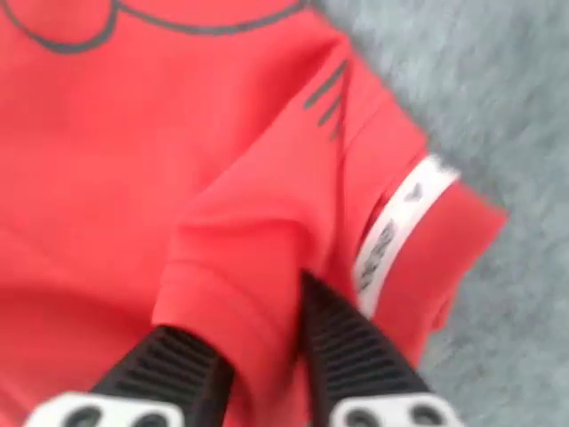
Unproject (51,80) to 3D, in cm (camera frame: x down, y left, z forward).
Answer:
(-4.0, 7.2, 12.0)

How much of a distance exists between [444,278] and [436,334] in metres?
0.03

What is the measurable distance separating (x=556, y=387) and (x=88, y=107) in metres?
0.20

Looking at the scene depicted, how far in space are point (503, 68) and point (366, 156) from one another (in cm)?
5.4

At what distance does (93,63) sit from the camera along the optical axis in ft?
0.39

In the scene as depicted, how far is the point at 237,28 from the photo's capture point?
4.62 inches

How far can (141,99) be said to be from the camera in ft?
0.41

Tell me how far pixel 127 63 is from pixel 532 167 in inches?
5.41

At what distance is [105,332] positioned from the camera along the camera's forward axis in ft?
0.46

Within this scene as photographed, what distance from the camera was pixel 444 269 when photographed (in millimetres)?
131

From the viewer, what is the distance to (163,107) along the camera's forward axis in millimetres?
125

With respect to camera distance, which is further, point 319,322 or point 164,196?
point 164,196

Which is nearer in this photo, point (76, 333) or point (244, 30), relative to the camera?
point (244, 30)

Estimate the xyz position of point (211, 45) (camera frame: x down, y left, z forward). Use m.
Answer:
(-0.050, 0.024, 0.119)

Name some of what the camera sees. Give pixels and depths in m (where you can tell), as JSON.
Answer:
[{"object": "white neck label", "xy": [396, 223]}, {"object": "red shirt", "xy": [134, 160], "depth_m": 0.130}]

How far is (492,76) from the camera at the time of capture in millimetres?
131

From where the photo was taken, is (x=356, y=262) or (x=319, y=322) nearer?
(x=319, y=322)

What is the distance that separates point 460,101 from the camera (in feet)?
0.44
